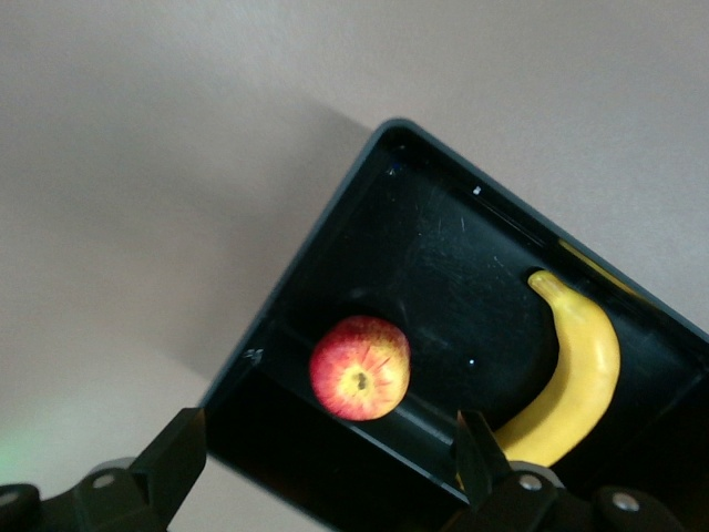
Seen from the camera, the surface at [603, 233] lies at a depth of 31.5 cm.
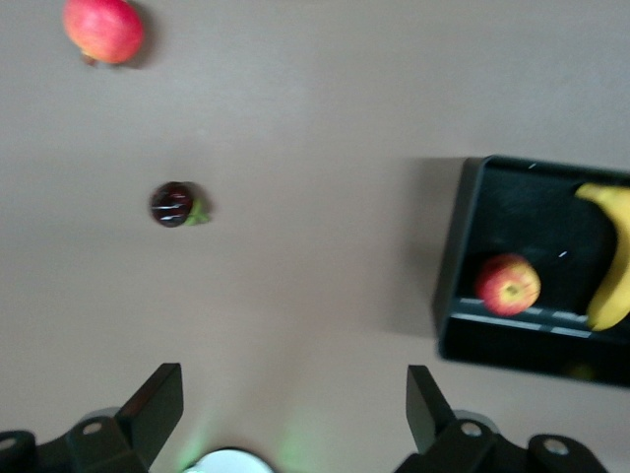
Seen from the camera, the surface at [287, 159] lies at a depth of 50.3 cm.
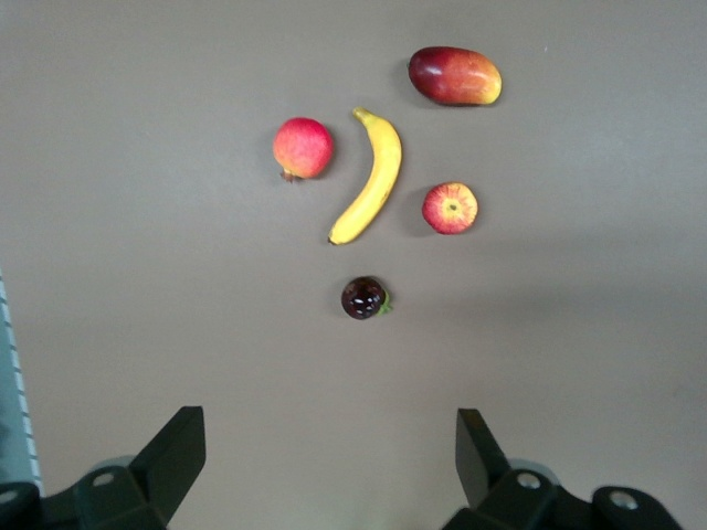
Seen from the camera, the surface at [231, 284] lies at a depth of 65.6 cm.
